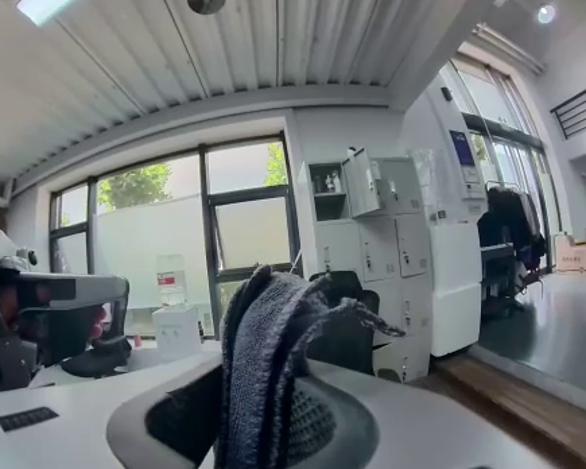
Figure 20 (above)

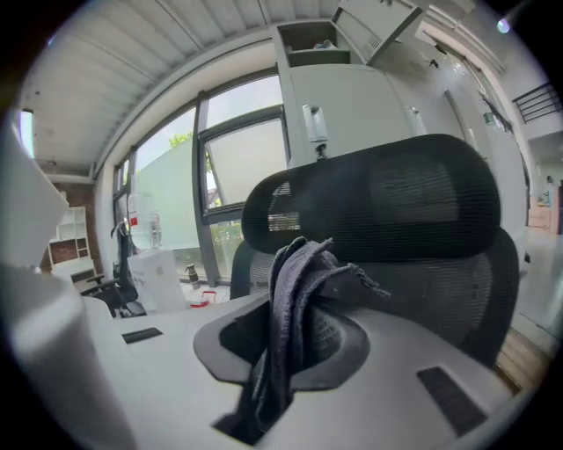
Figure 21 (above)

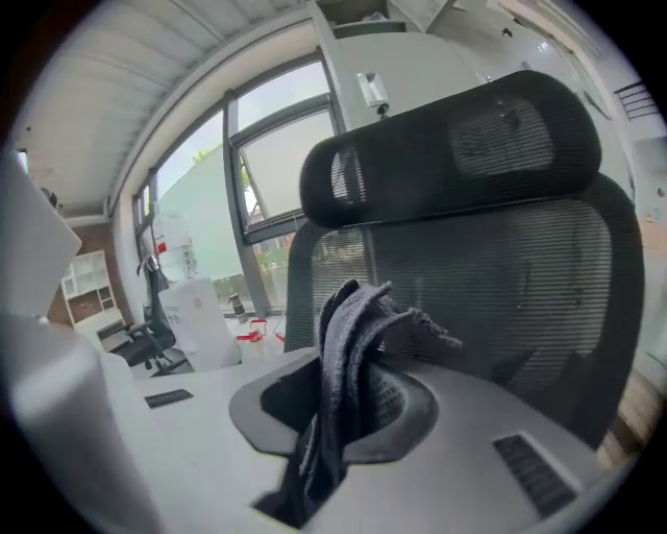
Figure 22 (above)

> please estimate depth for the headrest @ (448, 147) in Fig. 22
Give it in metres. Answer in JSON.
{"value_m": 0.12}
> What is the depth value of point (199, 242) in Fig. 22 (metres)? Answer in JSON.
{"value_m": 1.31}
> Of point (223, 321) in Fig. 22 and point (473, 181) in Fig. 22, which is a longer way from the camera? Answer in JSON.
{"value": "point (223, 321) in Fig. 22"}
